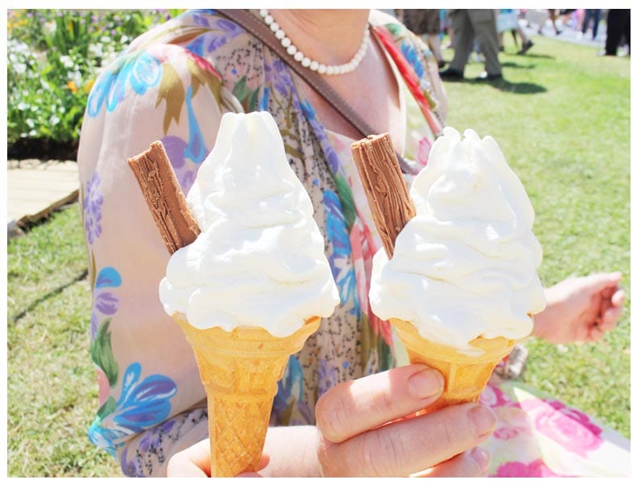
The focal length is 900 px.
The depth of the waffle cone near column 239, row 388 is 17.0 inches.
The distance between the camera and the white ice cream swirl near column 250, row 238 comes out to 15.6 inches.
The surface at column 456, row 162 is at a depth of 15.9 inches.
From the waffle cone near column 239, row 388 to the white ice cream swirl near column 250, row 238 it is 3.2 inches.
